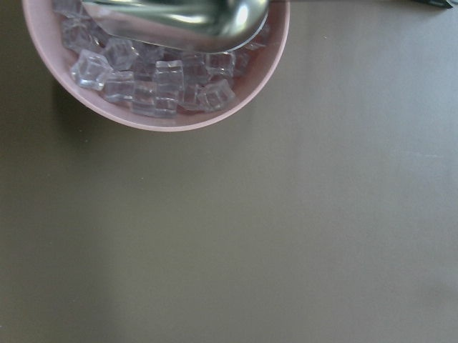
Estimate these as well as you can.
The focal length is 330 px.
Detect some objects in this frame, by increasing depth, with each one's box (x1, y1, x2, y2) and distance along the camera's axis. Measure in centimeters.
pink bowl: [22, 0, 290, 131]; 24.9 cm
clear ice cube: [71, 49, 113, 91]; 26.7 cm
clear ice cube: [61, 19, 102, 54]; 27.1 cm
clear ice cube: [103, 38, 138, 71]; 27.7 cm
clear ice cube: [103, 71, 135, 102]; 28.4 cm
clear ice cube: [133, 41, 164, 66]; 28.5 cm
clear ice cube: [130, 58, 155, 81]; 28.8 cm
clear ice cube: [153, 60, 184, 90]; 29.0 cm
clear ice cube: [198, 79, 235, 111]; 29.2 cm
clear ice cube: [182, 52, 209, 84]; 29.4 cm
clear ice cube: [132, 80, 155, 116]; 29.4 cm
clear ice cube: [205, 51, 236, 76]; 29.5 cm
clear ice cube: [244, 23, 271, 51]; 29.8 cm
clear ice cube: [152, 96, 178, 118]; 29.9 cm
clear ice cube: [179, 84, 205, 111]; 29.9 cm
clear ice cube: [233, 49, 250, 77]; 31.1 cm

